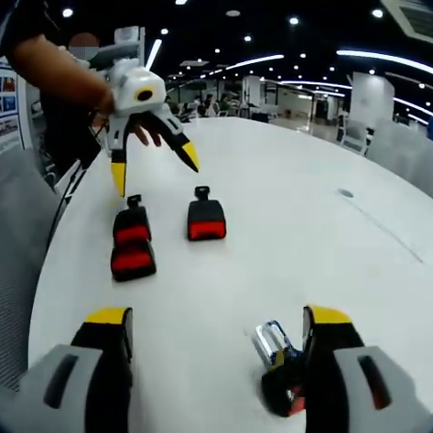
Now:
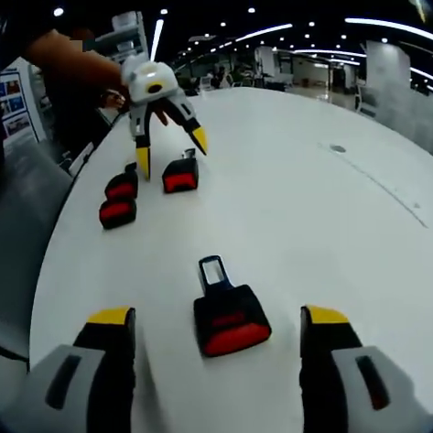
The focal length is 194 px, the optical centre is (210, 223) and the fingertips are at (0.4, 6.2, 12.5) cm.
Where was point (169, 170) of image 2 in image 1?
[192, 217]
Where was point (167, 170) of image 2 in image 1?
[190, 217]
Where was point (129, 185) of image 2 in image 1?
[143, 228]
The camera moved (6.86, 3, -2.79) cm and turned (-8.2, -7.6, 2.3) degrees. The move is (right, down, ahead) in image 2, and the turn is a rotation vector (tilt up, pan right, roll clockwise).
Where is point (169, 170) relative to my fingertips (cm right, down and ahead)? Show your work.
Match in image 1: (192, 217)
Lens distortion: small
With the camera's turn undone = (192, 217) rotated by (8.2, 7.6, -2.3) degrees = (217, 189)
Parallax in x = 217 - 169 = 48 px
Pixels from centre = 217 - 210 = 7 px
Depth = (focal length * move right - pixels from centre * move ahead) / parallax = (194 * 6.86 - 7 * (-2.79)) / 48 = (1330.84 - (-19.53)) / 48 = 1350.37 / 48 = 28.1 cm
Right of the camera ~ -6.2 cm
Down from the camera ~ -8.0 cm
From the fingertips = (right, down, depth) - fingertips = (-6.2, -8.0, 28.1) - (0.4, 6.2, 12.5) = (-6.6, -14.2, 15.6) cm
Is that point where the fingertips would close? no
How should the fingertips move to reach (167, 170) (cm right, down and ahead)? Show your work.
Match in image 1: (190, 217)
Lens distortion: small
With the camera's turn undone = (190, 217) rotated by (8.2, 7.6, -2.3) degrees = (215, 189)
Parallax in x = 215 - 167 = 48 px
Pixels from centre = 215 - 210 = 5 px
Depth = (focal length * move right - pixels from centre * move ahead) / parallax = (194 * 6.86 - 5 * (-2.79)) / 48 = (1330.84 - (-13.95)) / 48 = 1344.79 / 48 = 28.0 cm
Right of the camera ~ -6.6 cm
Down from the camera ~ -8.0 cm
From the fingertips = (right, down, depth) - fingertips = (-6.6, -8.0, 28.0) - (0.4, 6.2, 12.5) = (-7.0, -14.2, 15.5) cm
Is that point where the fingertips would close? no
